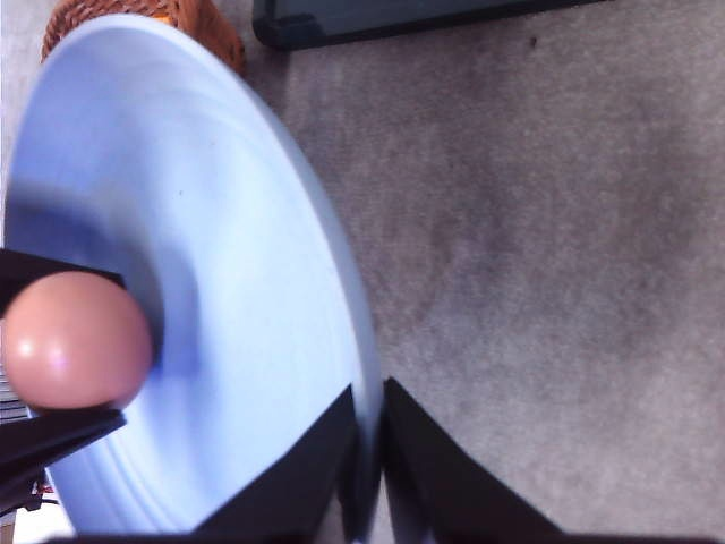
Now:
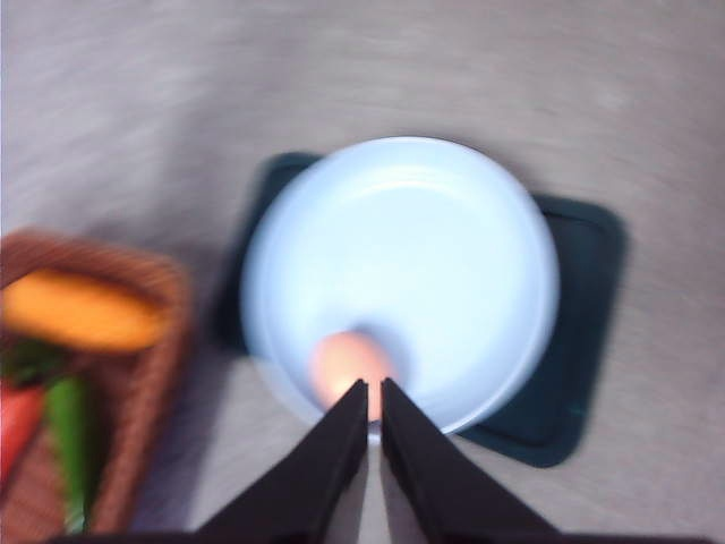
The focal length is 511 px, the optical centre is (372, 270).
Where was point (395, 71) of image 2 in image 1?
out of view
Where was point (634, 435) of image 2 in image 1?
out of view
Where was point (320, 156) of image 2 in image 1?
out of view
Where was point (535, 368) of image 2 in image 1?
out of view
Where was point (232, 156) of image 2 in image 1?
out of view
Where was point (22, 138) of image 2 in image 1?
out of view
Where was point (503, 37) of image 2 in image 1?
out of view
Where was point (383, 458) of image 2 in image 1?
on the gripper
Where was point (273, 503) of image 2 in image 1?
on the gripper
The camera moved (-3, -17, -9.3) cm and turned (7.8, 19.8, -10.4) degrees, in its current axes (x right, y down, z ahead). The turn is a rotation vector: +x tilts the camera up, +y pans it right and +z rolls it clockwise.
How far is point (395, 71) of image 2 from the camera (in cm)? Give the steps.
In image 1: out of view, so can't triangulate
Estimated depth: about 40.8 cm
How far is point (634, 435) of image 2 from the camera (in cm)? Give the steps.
In image 1: out of view, so can't triangulate
Estimated depth: about 29.4 cm
